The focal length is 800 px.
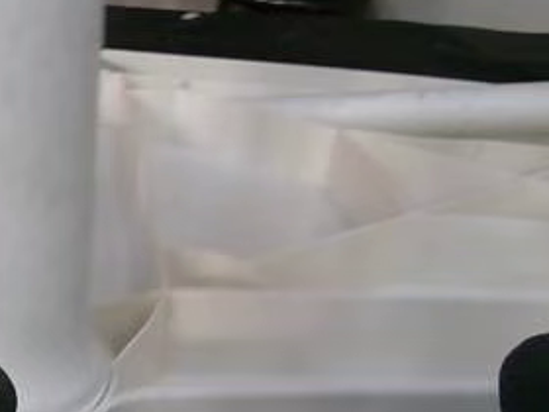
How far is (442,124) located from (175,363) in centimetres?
30.4

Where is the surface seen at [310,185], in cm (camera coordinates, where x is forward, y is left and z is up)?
(42.2, -1.8, 1.0)

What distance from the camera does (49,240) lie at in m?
0.177

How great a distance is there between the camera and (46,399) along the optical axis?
0.190 m

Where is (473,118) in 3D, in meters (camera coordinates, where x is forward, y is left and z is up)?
(0.504, -0.120, 0.052)

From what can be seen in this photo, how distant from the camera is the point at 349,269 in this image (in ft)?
1.065

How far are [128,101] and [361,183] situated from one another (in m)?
0.142

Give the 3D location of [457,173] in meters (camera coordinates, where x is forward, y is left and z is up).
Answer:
(0.416, -0.092, 0.015)

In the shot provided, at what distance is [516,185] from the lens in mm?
411

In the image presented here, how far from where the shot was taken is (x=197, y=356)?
9.76 inches

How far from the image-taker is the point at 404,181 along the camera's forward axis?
414 millimetres

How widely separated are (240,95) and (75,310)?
0.323 meters

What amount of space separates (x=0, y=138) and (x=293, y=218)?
0.230 metres

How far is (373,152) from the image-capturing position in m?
0.426

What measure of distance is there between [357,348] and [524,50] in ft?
2.245

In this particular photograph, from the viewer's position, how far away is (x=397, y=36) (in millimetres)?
844

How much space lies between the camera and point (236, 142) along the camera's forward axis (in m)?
0.442
